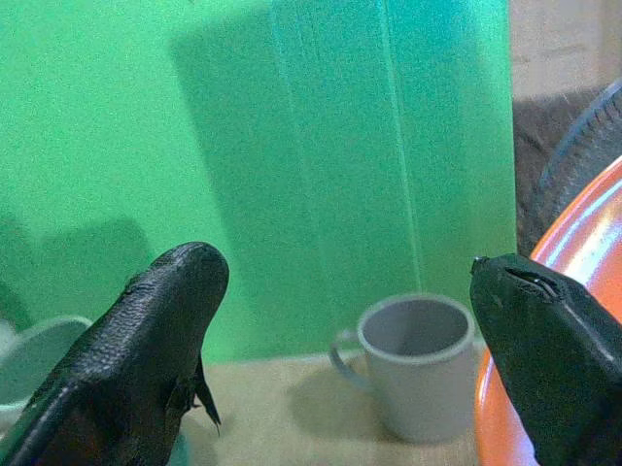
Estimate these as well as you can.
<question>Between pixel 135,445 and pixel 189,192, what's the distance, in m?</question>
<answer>0.321 metres</answer>
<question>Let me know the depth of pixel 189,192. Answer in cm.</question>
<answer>36.2 centimetres</answer>
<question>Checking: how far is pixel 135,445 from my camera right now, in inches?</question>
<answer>2.4 inches</answer>
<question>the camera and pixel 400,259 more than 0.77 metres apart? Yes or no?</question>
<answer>No</answer>
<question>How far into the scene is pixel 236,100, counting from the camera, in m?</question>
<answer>0.327 metres</answer>
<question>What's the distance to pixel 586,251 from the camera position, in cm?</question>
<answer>15.0 centimetres</answer>
